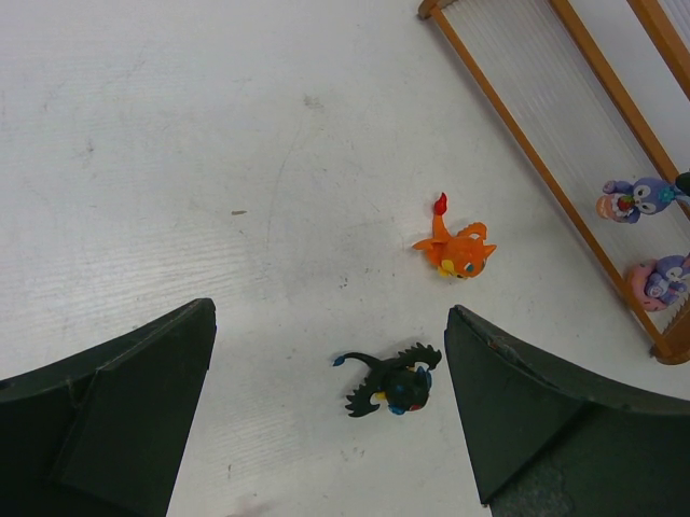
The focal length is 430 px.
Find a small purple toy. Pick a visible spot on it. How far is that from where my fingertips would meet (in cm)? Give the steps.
Where the fingertips would meet: at (328, 312), depth: about 14.9 cm
Small purple toy: at (648, 196), depth: about 39.9 cm
Forward = object depth - fingertip depth = 39.9 - 14.9 = 25.0 cm
Right of the fingertips: about 29.6 cm
Down from the fingertips: about -8.1 cm
Total distance = sqrt(forward^2 + right^2 + down^2) = sqrt(25.0^2 + 29.6^2 + (-8.1)^2) = 39.6 cm
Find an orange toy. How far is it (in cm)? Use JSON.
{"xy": [458, 255], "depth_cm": 37.2}
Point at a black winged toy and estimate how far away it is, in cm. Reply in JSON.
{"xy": [401, 382], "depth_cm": 34.1}
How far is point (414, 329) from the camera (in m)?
0.408
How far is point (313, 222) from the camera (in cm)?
38.7
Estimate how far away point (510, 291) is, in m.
0.451
